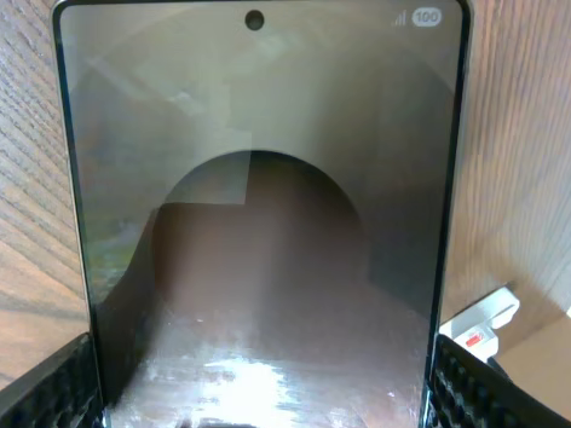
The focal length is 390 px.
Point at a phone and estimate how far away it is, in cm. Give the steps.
Position in the image: (261, 113)
Endpoints: (76, 217), (448, 217)
Span in pixels = 448 - 76 = 372 px
True span ~ 7.6 cm
Distance from the camera = focal length * true span / span in pixels = 390 * 7.6 / 372 = 8.0 cm
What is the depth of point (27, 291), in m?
0.199
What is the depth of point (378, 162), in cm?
7.5
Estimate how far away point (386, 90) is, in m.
0.071
